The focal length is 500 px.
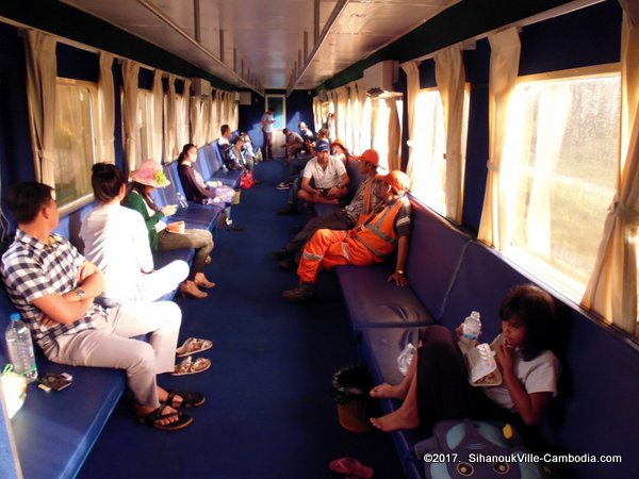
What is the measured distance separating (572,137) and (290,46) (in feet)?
19.3

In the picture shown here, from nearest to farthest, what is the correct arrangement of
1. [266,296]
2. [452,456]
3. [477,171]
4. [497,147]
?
1. [452,456]
2. [497,147]
3. [477,171]
4. [266,296]

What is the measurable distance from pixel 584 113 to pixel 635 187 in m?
1.05

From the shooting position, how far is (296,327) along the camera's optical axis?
4824mm

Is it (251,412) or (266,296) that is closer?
(251,412)

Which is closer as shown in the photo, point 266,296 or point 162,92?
point 266,296

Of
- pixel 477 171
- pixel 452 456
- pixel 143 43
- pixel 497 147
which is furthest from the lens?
pixel 143 43

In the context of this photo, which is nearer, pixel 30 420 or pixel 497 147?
pixel 30 420

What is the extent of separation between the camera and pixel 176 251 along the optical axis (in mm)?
5258

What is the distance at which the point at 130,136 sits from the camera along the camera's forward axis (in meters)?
6.47

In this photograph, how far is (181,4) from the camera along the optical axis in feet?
15.6

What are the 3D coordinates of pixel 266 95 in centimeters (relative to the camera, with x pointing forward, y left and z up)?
(2292, 244, 667)

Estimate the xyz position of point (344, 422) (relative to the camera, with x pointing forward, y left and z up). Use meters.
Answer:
(3.28, -0.17, -1.21)

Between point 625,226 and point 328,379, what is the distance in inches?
96.8

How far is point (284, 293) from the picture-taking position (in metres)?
5.42

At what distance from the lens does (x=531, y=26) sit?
122 inches

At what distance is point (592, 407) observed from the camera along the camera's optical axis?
2.08 m

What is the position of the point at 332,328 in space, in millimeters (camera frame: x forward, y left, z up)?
(4797, -129, -860)

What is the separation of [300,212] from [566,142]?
704 cm

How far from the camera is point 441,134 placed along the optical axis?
229 inches

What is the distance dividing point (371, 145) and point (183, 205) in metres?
3.86

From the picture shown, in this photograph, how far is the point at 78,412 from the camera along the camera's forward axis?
251 centimetres

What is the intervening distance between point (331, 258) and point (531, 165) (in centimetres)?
222
